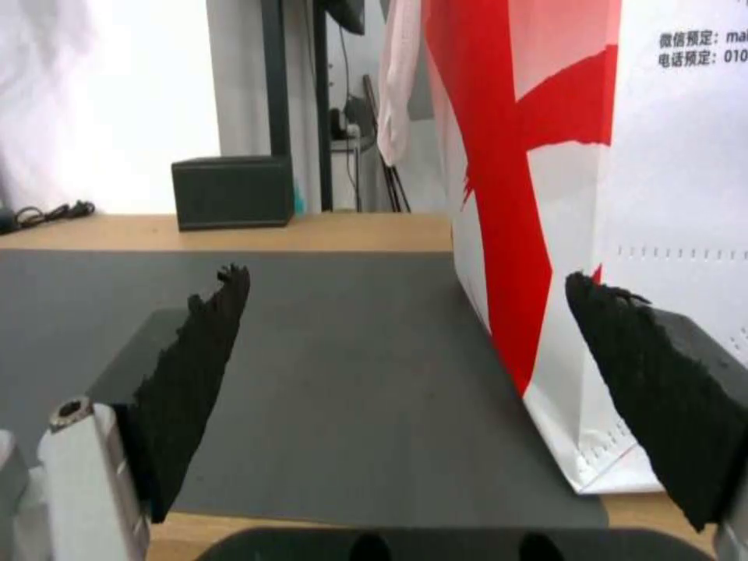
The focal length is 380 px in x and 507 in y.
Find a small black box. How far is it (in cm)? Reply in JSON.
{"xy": [234, 192], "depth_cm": 71.0}
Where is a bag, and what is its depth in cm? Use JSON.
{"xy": [593, 115], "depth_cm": 16.8}
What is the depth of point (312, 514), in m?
0.218
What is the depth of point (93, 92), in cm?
82.6
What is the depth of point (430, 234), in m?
0.662
